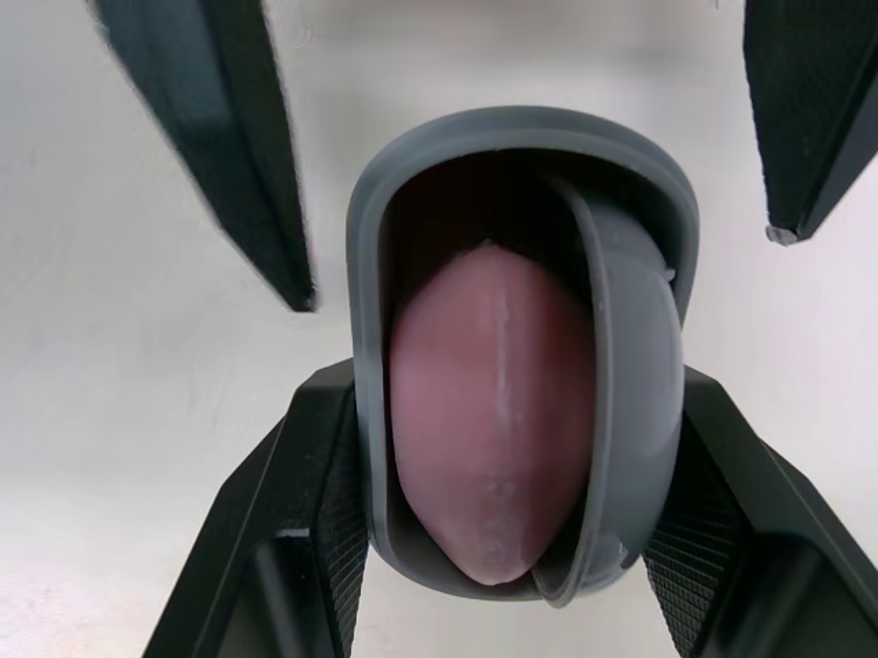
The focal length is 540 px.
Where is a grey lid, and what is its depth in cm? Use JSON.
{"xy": [635, 211], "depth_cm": 6.6}
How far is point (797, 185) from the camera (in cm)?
7.6
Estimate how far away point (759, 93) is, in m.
0.081
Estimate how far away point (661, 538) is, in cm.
6.9
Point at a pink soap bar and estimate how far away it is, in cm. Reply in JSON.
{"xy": [491, 346], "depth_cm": 5.7}
